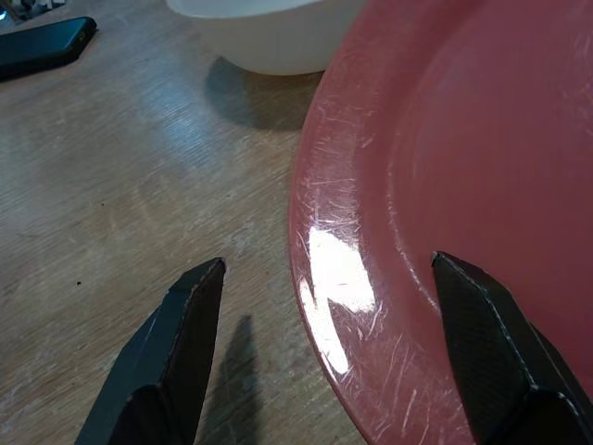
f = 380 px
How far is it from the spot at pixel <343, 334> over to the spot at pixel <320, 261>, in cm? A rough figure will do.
2
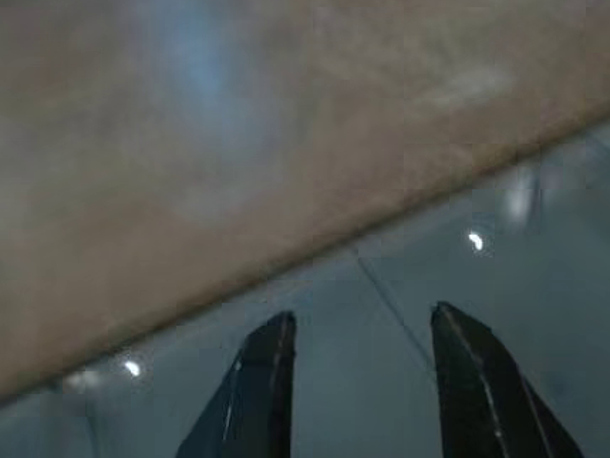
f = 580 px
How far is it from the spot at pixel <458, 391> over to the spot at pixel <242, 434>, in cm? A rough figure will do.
4
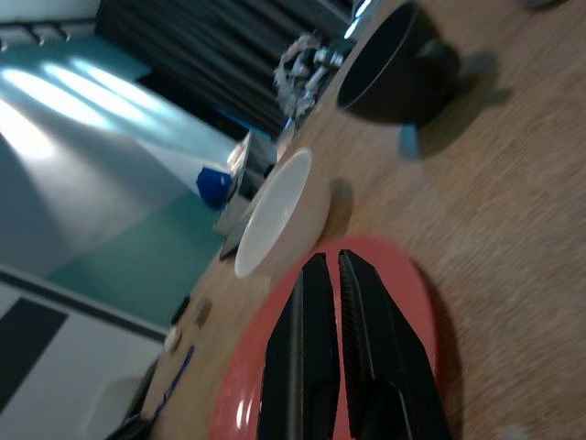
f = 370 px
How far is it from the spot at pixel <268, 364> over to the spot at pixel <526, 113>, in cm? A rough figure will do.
22
